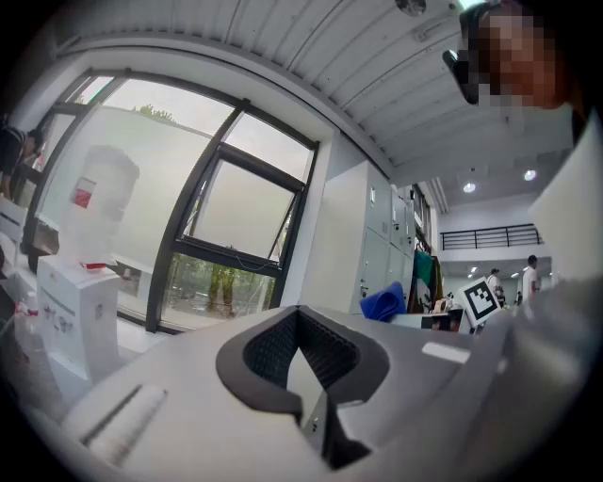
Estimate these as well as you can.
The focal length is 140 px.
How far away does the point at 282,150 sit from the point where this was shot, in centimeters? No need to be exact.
Roughly 140 centimeters
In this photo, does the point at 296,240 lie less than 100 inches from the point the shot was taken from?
Yes
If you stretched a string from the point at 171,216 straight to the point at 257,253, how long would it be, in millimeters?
Roughly 809 millimeters
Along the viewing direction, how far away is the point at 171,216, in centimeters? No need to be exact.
Roughly 75 centimeters
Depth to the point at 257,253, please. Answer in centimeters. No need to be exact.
Roughly 136 centimeters
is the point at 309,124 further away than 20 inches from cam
Yes
